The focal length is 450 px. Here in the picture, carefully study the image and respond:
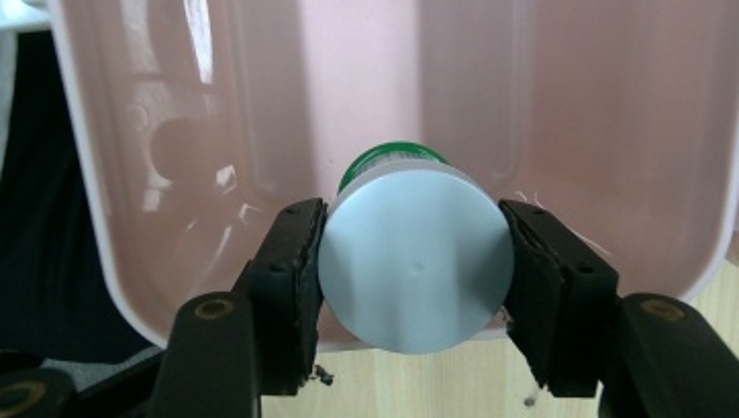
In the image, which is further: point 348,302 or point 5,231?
point 5,231

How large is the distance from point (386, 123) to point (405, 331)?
164mm

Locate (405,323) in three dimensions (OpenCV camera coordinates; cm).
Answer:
(0.6, 2.0, 7.7)

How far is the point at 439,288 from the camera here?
2.97 inches

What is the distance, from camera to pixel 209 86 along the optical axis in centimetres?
21.8

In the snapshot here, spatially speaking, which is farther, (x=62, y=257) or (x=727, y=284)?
(x=62, y=257)

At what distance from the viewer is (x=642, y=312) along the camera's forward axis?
65 millimetres

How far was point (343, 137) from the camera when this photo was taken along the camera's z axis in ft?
0.749

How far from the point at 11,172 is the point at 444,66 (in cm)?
27.4

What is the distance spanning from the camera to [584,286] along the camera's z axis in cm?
6.7

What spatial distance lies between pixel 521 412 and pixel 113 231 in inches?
10.41

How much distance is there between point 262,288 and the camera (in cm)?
6.7

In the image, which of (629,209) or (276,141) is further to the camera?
(276,141)

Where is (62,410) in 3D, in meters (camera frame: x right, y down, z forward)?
(-0.035, 0.023, 0.051)

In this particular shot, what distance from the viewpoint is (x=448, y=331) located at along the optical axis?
0.078 metres

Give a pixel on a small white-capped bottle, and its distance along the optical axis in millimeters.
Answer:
(413, 262), 74 millimeters

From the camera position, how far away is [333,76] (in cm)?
22.0

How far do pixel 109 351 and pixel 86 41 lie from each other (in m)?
0.313
